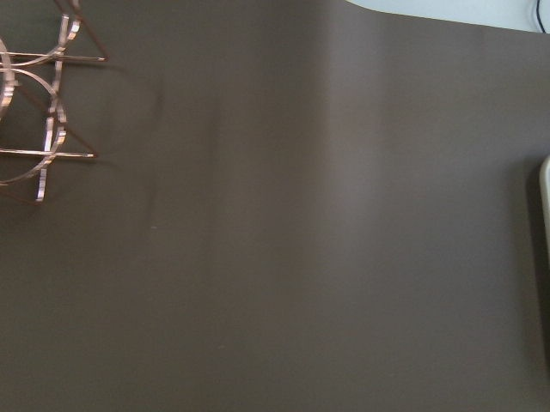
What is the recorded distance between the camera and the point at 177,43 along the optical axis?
0.326 meters

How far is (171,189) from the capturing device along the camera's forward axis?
11.81 inches

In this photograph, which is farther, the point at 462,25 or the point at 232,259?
the point at 462,25

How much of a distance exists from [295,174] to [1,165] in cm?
21.7

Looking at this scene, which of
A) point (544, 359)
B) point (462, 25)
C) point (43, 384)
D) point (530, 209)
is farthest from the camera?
point (462, 25)

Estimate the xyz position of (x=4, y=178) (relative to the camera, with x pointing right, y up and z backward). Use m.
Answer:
(-0.198, 0.022, -0.291)

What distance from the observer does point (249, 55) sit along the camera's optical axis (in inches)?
12.98

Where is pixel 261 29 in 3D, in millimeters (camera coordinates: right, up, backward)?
(-12, 150, -336)

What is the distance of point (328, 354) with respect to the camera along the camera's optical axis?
0.937 feet

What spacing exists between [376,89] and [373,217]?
0.110 m

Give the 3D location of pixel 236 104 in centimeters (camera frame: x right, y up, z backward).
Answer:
(-3.1, 8.3, -31.9)

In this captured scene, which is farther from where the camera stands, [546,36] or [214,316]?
[546,36]

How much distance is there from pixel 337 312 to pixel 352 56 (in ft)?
0.693

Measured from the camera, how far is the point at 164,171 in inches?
11.91

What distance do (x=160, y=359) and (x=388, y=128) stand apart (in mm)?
247

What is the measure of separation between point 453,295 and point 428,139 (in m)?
0.126

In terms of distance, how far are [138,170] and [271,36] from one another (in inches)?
6.17

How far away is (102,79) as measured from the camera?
31.3cm

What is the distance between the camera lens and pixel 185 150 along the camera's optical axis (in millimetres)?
307

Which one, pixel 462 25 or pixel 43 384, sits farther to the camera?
pixel 462 25

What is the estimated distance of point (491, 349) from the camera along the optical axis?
0.972 feet

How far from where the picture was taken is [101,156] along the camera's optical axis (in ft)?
0.985

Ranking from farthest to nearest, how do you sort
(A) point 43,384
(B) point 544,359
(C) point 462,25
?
(C) point 462,25 > (B) point 544,359 > (A) point 43,384
